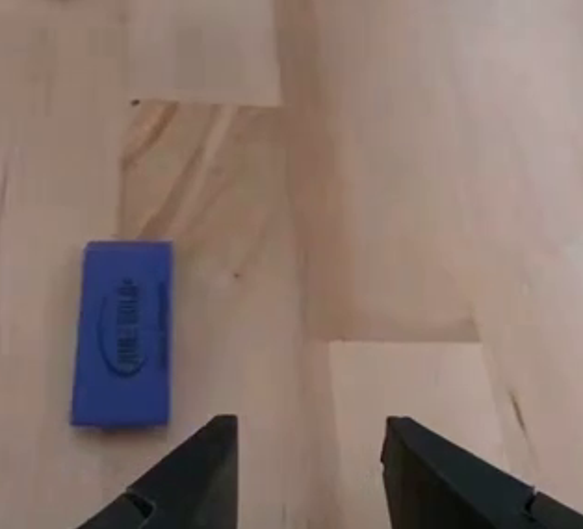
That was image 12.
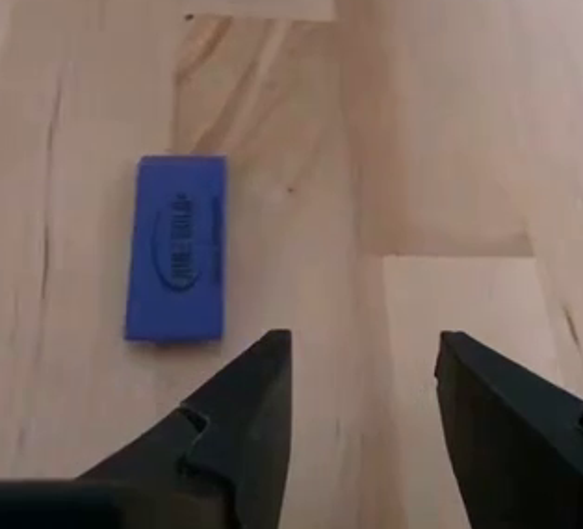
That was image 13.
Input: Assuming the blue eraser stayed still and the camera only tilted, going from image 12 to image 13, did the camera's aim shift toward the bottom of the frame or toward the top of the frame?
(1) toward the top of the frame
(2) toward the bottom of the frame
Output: 2
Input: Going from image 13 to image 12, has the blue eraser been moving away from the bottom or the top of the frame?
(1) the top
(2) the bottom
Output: 1
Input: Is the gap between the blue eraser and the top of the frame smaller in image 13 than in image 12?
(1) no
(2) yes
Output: 2
